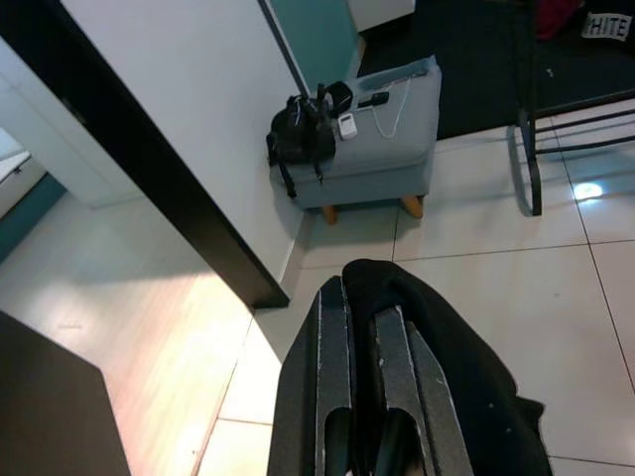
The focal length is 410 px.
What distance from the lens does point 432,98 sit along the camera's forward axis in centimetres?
115.6

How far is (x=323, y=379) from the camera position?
0.231 feet

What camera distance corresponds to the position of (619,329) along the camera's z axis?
2.845ft

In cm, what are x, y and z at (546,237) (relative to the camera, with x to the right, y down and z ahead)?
(60.6, 0.3, 106.1)

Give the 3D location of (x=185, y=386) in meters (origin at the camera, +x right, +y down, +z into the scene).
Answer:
(-0.393, 0.441, 1.175)

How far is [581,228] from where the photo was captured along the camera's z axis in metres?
1.042

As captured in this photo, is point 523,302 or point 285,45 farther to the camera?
point 285,45

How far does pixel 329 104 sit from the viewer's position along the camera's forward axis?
124.1 centimetres

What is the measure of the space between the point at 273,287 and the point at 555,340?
730mm

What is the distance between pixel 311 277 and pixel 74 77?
79.6 centimetres

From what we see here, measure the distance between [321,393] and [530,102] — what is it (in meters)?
1.231

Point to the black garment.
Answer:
(437, 336)

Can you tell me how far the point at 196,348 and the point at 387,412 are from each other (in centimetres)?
129.2

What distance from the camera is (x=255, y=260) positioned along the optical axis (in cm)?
112.4

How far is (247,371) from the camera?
1.130 meters

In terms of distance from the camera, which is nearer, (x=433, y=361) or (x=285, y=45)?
(x=433, y=361)

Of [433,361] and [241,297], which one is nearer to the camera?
[433,361]

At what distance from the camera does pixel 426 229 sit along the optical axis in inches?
47.87
